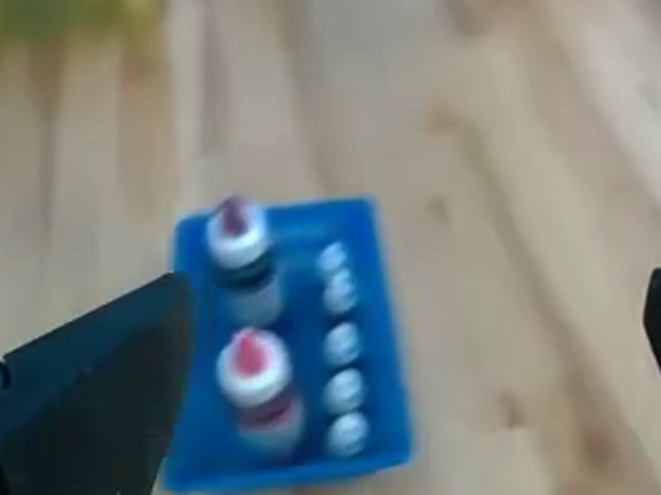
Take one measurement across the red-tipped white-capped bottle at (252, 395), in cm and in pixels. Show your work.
Real span ≈ 2.7 cm
Edge pixels: (231, 402), (292, 384)
Apparent span = sqrt((292 - 231)^2 + (402 - 384)^2) = 64 px
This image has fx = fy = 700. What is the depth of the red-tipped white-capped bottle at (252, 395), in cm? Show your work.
Depth = focal length * real span / apparent span = 700 * 2.7 / 64 = 29.5 cm
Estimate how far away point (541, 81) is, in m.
0.55
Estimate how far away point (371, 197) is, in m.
0.48
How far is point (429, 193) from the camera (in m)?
0.48
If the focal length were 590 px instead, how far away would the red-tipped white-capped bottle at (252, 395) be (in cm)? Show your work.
Depth = focal length * real span / apparent span = 590 * 2.7 / 64 = 24.9 cm
